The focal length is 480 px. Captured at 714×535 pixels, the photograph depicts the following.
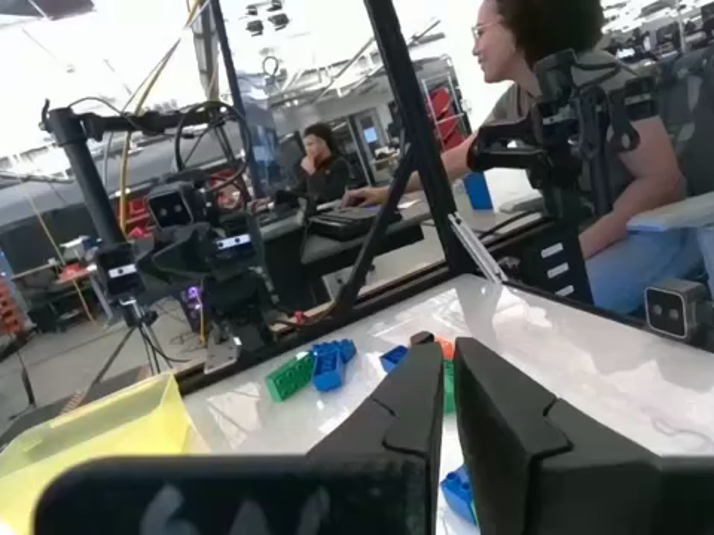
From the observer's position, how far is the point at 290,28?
332.6 centimetres

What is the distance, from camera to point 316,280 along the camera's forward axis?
2.507ft

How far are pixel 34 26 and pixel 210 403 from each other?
3.538 metres

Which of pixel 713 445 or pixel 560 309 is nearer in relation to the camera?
pixel 713 445

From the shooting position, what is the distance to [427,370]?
0.275 ft

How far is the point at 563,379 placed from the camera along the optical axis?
354 millimetres

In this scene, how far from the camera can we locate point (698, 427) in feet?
0.888

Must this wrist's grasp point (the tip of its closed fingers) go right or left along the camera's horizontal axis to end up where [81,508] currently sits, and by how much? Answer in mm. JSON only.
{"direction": "left", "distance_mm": 41}

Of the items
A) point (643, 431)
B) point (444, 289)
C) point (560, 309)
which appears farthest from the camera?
point (444, 289)

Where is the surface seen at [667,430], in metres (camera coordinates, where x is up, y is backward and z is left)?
(-0.101, -0.277, -0.191)

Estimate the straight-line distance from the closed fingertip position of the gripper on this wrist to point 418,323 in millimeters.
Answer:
416

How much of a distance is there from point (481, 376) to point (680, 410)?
285 millimetres

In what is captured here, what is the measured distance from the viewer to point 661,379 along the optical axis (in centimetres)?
31.7

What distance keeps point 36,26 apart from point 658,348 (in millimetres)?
3828

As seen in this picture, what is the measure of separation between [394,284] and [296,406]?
0.248 m

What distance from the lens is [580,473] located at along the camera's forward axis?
0.150ft

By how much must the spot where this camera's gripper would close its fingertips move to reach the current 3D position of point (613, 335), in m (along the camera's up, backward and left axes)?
(-0.037, -0.274, -0.193)

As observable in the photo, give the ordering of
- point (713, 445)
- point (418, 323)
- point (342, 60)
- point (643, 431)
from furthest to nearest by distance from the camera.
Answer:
1. point (342, 60)
2. point (418, 323)
3. point (643, 431)
4. point (713, 445)

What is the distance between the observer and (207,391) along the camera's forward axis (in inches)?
21.26

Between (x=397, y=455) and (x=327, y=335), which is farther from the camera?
(x=327, y=335)

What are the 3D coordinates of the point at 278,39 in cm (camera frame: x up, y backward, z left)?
(154.6, -332.6, 51.9)

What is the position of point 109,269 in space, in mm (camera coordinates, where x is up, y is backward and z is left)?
(-2, -522, 254)

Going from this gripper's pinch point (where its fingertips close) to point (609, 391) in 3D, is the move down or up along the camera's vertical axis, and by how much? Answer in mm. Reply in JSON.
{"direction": "down", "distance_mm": 69}

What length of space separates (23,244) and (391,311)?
3.597 metres

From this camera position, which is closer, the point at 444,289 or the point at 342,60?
the point at 444,289

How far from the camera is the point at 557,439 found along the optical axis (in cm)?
5.9

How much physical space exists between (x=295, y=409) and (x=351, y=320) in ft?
0.587
